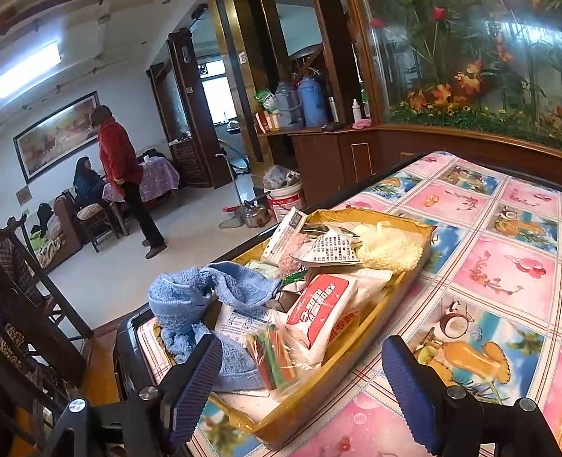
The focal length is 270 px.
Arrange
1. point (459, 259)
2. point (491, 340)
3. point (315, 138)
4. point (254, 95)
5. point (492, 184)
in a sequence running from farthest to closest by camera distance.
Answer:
point (254, 95) > point (315, 138) > point (492, 184) > point (459, 259) > point (491, 340)

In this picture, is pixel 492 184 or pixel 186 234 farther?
pixel 186 234

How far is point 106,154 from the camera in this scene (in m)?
1.88

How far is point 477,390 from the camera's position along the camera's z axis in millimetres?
145

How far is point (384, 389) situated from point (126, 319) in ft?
1.16

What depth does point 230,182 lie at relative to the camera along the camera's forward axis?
3.96m

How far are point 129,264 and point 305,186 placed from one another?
1912mm

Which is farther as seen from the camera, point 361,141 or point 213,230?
point 213,230

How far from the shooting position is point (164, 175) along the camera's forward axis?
11.258ft

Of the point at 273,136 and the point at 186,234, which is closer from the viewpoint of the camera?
the point at 273,136

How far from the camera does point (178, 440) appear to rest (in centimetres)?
5.5

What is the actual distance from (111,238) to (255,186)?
2.39 meters

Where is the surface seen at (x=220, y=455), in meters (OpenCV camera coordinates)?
(-0.053, 0.175, 0.153)

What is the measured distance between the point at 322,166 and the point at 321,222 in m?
1.41

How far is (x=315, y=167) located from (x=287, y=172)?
0.36 meters

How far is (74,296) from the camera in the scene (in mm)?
2220

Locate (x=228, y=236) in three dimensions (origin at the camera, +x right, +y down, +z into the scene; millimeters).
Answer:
(-458, 62, 2358)

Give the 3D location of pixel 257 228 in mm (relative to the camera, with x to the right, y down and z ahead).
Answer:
(-203, -3, 2339)

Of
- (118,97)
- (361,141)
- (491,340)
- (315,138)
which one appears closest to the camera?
(491,340)

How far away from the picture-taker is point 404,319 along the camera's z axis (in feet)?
0.78

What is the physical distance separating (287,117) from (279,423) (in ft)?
6.29

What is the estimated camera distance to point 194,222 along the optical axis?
2.92m

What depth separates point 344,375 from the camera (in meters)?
0.19
